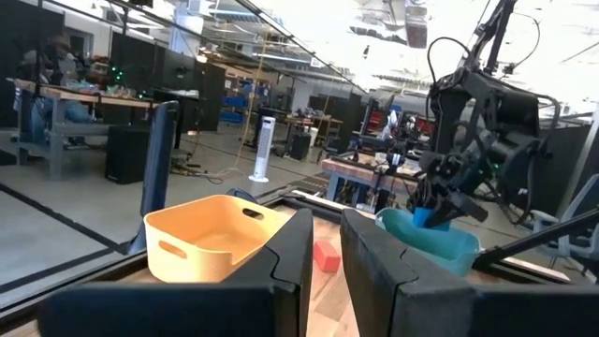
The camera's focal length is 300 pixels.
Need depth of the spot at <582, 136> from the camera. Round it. 278 centimeters
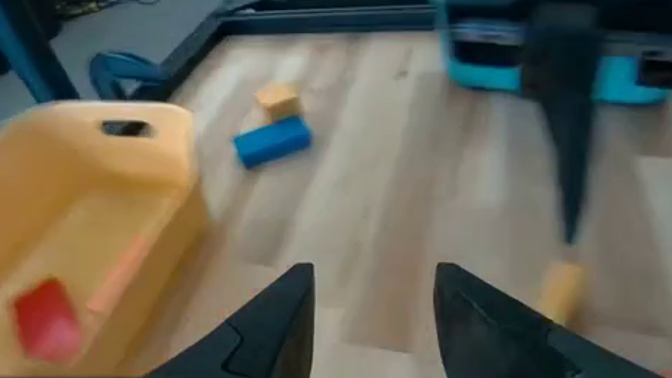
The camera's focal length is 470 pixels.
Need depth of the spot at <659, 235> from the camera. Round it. 27 centimeters
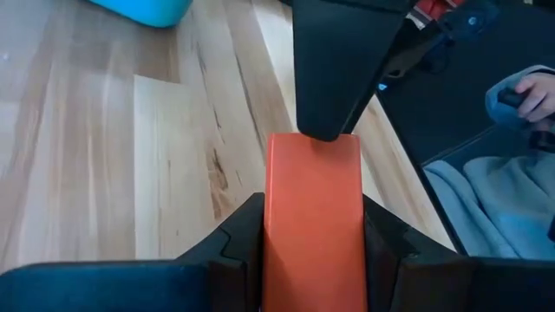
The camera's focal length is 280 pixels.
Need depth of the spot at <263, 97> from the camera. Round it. 26 centimeters
